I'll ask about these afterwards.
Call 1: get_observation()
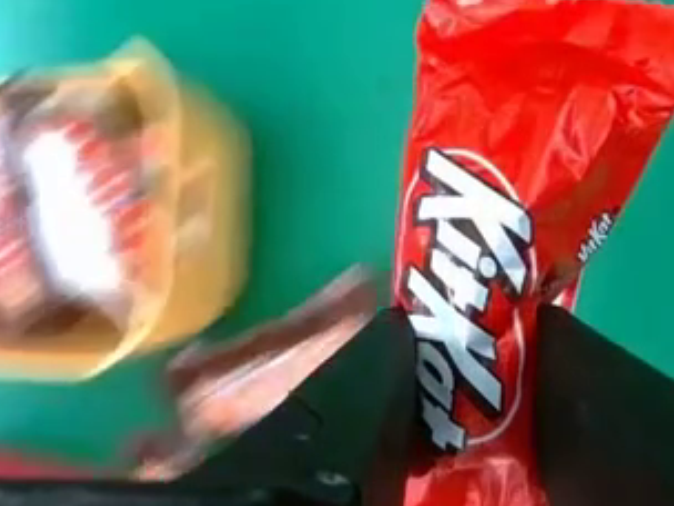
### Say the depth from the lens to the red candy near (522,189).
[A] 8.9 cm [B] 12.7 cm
A

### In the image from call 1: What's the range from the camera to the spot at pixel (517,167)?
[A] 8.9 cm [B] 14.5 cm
A

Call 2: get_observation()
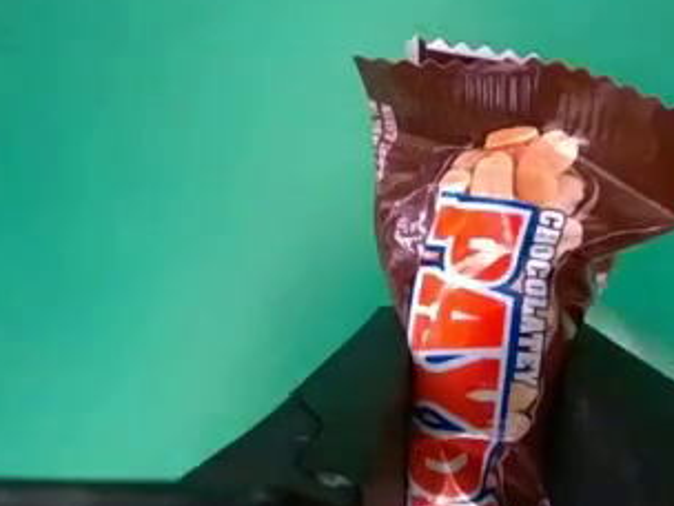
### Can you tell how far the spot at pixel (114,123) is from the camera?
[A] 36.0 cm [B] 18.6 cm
B

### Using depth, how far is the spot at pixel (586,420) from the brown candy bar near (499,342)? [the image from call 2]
1.2 cm

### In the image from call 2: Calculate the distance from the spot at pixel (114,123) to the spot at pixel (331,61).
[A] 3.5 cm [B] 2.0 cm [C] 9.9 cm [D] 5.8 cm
D

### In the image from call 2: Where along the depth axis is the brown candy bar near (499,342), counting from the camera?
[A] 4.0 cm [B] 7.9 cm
B

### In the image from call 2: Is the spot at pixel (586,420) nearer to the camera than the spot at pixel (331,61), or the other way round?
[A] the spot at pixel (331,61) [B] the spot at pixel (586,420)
B

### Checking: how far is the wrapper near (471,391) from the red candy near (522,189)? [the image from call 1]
2.7 cm

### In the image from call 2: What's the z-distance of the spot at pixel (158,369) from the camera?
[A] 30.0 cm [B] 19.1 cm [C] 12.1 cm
B

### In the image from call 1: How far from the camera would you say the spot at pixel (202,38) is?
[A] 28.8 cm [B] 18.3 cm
A

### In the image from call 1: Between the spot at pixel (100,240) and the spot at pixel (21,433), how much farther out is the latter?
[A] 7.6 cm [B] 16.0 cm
A

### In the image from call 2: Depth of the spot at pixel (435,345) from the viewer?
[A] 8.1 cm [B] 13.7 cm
A

